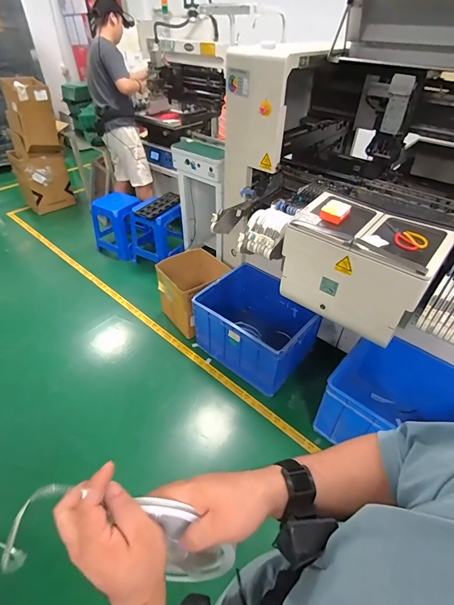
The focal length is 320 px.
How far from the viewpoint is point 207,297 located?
82.94 inches

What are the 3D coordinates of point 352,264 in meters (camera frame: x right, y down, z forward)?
(0.460, -0.139, 1.176)

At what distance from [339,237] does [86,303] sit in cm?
186.3

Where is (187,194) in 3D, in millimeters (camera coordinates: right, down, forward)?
(-308, -846, 2506)

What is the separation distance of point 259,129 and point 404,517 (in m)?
1.615

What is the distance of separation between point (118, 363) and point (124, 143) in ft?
5.612

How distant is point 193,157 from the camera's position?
2063mm

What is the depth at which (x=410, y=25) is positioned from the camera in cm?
134.7

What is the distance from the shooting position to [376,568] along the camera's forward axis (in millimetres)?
275

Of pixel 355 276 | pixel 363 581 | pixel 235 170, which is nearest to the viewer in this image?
pixel 363 581

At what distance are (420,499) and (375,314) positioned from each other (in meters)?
0.983

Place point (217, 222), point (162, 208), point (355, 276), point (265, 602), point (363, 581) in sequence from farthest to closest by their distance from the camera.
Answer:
point (162, 208) > point (217, 222) > point (355, 276) > point (265, 602) > point (363, 581)

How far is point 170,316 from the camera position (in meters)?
2.208

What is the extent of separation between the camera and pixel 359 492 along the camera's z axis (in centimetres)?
39.5

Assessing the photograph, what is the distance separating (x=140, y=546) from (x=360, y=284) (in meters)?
1.104

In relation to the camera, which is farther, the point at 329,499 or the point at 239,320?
the point at 239,320

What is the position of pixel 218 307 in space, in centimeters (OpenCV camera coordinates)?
(-5.4, 3.7, 215.6)

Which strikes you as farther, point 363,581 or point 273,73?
point 273,73

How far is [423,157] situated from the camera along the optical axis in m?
2.327

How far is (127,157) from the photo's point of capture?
2.589 metres

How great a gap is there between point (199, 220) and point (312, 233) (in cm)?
160.2

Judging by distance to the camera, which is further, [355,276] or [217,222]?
[217,222]

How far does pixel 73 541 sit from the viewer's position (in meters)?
0.310
